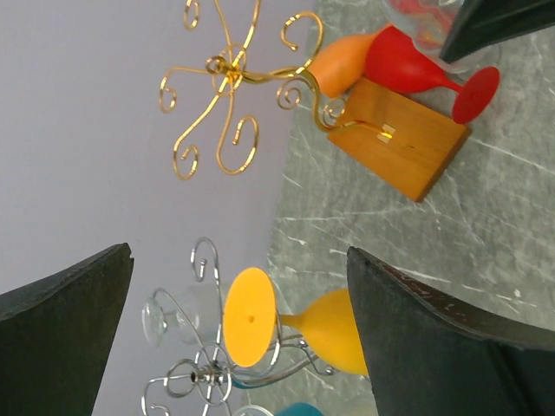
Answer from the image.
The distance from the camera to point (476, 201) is 20.0 inches.
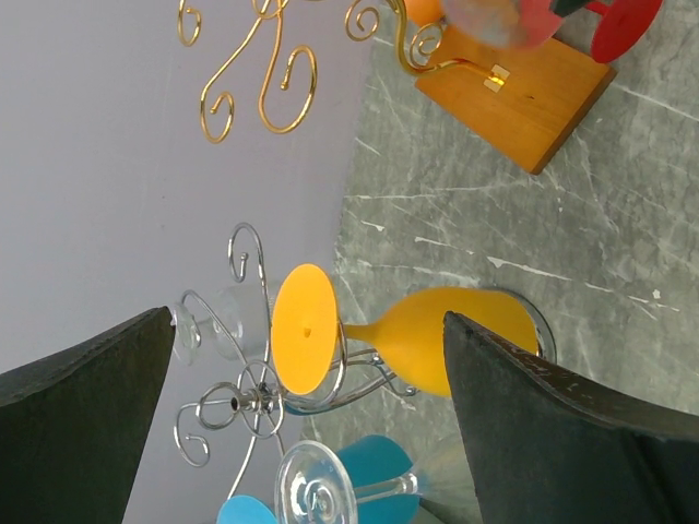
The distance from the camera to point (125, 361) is 4.4 inches.
